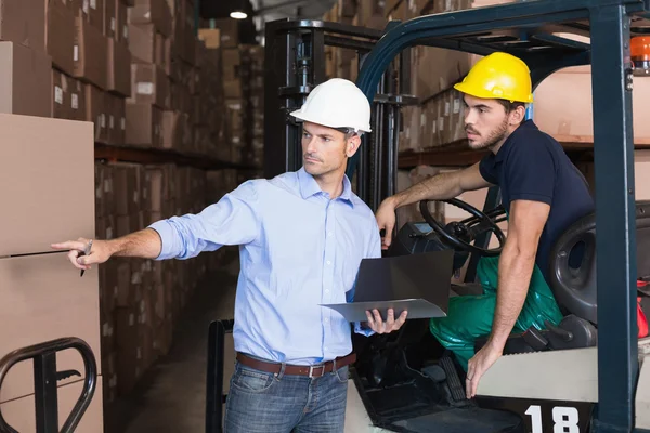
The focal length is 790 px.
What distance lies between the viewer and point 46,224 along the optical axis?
2.26 metres

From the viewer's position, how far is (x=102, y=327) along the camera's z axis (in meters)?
5.25

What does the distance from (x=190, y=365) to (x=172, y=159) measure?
2.49m

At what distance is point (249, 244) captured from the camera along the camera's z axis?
2.25 meters

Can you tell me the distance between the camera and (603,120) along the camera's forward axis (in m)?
1.90

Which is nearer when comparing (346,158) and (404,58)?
(346,158)

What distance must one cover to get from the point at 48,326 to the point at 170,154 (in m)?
5.51

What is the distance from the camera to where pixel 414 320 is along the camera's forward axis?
2881 millimetres

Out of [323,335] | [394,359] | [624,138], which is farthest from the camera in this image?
[394,359]

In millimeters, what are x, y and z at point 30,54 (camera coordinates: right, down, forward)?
(-1220, -672, 3260)

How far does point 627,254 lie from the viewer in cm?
187

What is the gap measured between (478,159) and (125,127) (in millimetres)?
2719

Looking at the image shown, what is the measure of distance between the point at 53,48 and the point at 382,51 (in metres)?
2.00

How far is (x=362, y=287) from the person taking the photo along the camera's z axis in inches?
90.0

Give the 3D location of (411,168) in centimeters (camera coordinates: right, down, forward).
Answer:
(76, -43, 696)

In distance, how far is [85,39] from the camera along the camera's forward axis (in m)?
4.44

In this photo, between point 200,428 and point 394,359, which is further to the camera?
point 200,428

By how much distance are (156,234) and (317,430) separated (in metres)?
0.77

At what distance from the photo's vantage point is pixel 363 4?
23.4 feet

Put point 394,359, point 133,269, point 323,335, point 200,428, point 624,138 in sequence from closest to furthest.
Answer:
point 624,138 < point 323,335 < point 394,359 < point 200,428 < point 133,269

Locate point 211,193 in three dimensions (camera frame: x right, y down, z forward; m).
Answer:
(-1.66, -0.34, 11.51)

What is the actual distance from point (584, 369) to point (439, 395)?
85cm

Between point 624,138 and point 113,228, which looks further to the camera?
point 113,228
